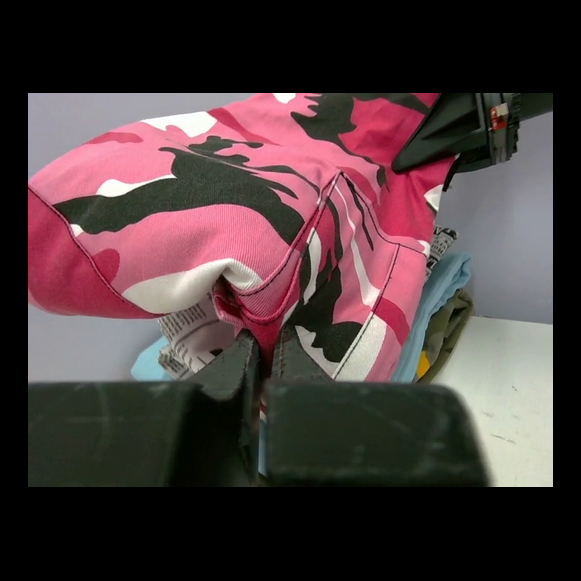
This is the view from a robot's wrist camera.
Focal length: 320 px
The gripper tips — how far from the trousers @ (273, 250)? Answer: around 4.3 cm
